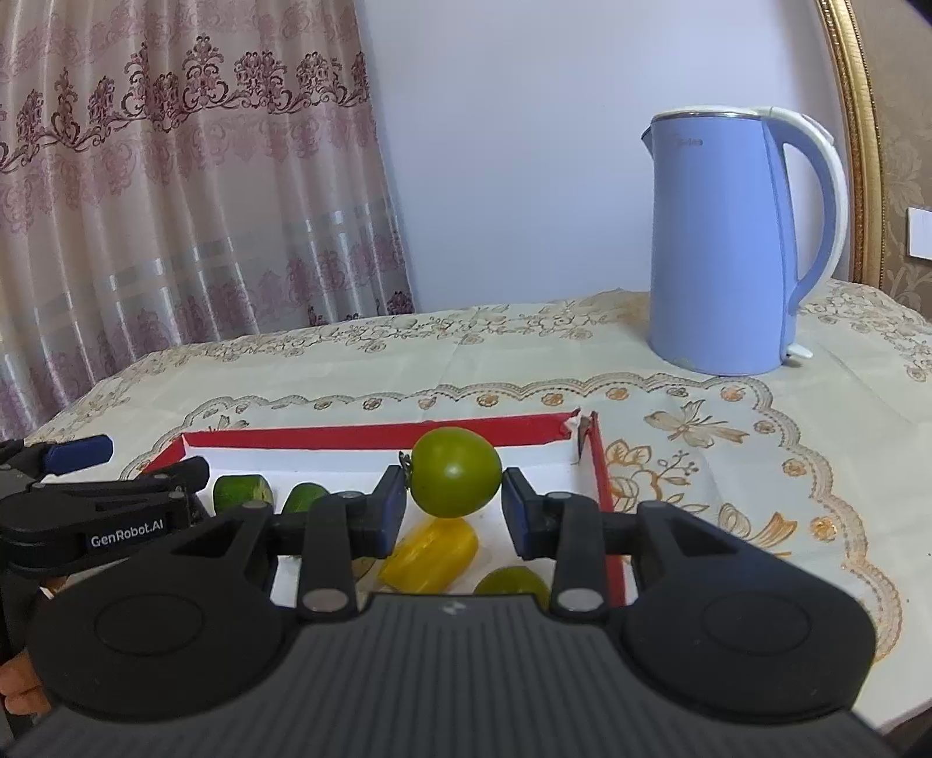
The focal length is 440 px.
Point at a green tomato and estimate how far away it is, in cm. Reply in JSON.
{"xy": [454, 464], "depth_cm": 13.7}
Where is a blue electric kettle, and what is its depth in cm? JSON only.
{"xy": [729, 288], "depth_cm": 31.0}
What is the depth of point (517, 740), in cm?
3.3
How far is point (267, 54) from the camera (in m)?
0.907
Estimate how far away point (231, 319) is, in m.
1.019
